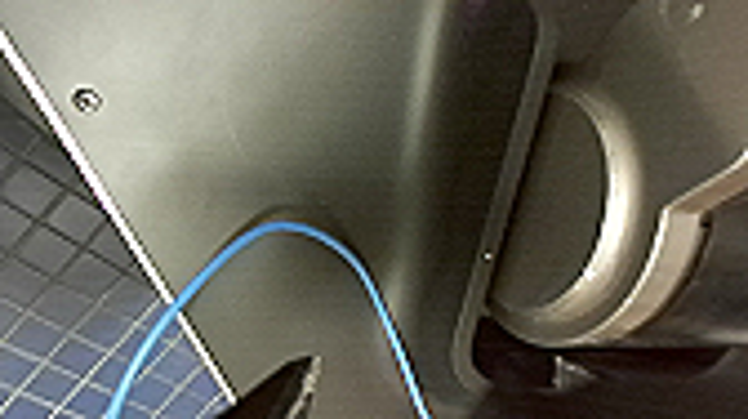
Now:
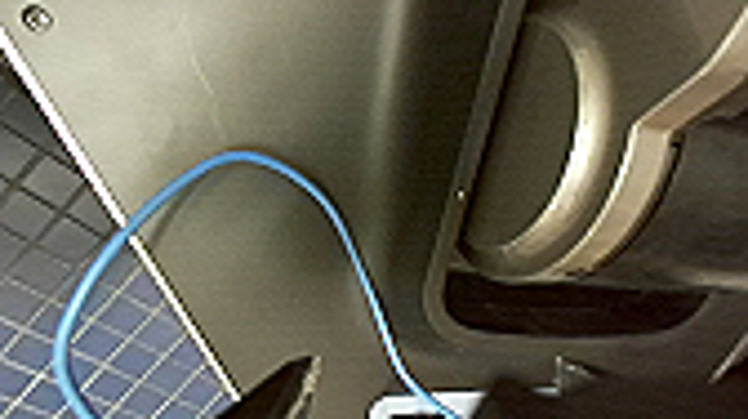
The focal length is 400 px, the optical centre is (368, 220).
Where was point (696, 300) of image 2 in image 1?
[719, 352]
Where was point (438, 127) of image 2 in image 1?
[465, 190]
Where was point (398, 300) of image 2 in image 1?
[426, 355]
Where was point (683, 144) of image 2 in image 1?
[712, 224]
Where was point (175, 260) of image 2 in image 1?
[209, 321]
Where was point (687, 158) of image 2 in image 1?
[718, 234]
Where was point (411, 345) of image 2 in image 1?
[440, 399]
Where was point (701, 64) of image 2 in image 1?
[732, 160]
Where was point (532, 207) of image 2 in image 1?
[563, 278]
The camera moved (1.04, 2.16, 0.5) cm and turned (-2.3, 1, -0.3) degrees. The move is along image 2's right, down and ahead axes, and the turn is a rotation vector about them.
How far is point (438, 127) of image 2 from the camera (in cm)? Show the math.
Same point in image 1: (465, 190)
Lens distortion: small
Corrected for the turn = (465, 190) rotated by (2.3, -1, 0.3) degrees = (458, 174)
Parallax in y = 174 − 127 = 47 px
Pixels from centre = 174 − 220 = -46 px
Depth = (focal length × move down − pixels from centre × move ahead) ÷ parallax = (400 × 2.16 − (-46) × 0.5) ÷ 47 = (864 − (-23)) ÷ 47 = 887 ÷ 47 = 18.9 cm
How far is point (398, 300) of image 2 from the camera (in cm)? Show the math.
Same point in image 1: (426, 355)
Lens distortion: small
Corrected for the turn = (426, 355) rotated by (2.3, -1, 0.3) degrees = (418, 337)
Parallax in y = 337 − 300 = 37 px
Pixels from centre = 337 − 220 = 117 px
Depth = (focal length × move down − pixels from centre × move ahead) ÷ parallax = (400 × 2.16 − 117 × 0.5) ÷ 37 = (864 − 58.5) ÷ 37 = 805.5 ÷ 37 = 21.8 cm
